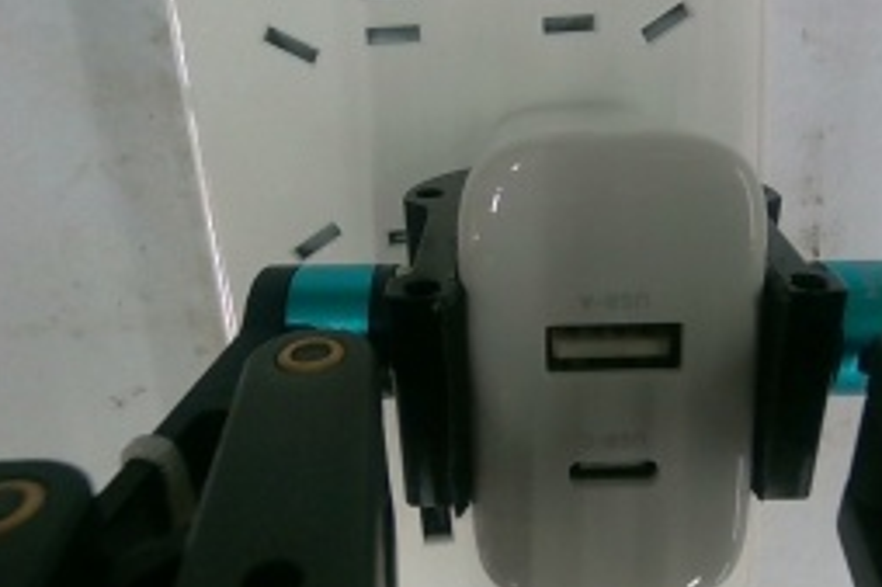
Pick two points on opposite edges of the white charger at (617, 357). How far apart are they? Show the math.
Physical size ≈ 2.9 cm
Edges: (470, 357), (751, 357)
Size in the image = 751 - 470 = 281 px
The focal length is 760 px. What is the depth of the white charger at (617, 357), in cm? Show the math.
Depth = focal length * physical size / size in the image = 760 * 2.9 / 281 = 7.8 cm
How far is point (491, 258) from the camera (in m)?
0.078
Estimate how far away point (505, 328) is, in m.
0.077
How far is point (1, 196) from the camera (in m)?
0.135
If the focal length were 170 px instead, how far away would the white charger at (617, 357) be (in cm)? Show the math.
Depth = focal length * physical size / size in the image = 170 * 2.9 / 281 = 1.8 cm
